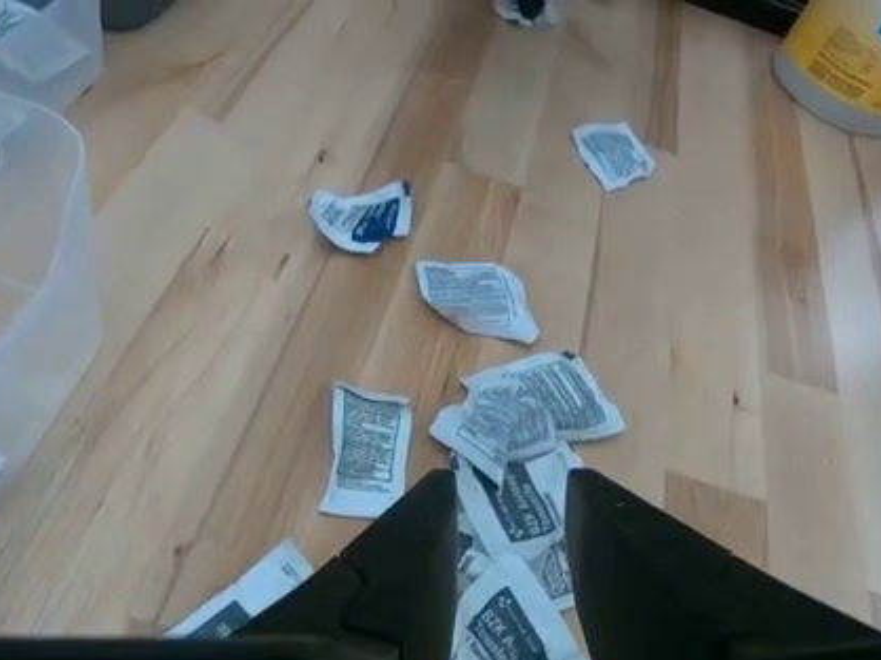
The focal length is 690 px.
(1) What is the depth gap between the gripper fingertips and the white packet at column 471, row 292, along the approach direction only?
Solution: 20.6cm.
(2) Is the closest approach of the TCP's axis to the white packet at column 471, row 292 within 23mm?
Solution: Yep.
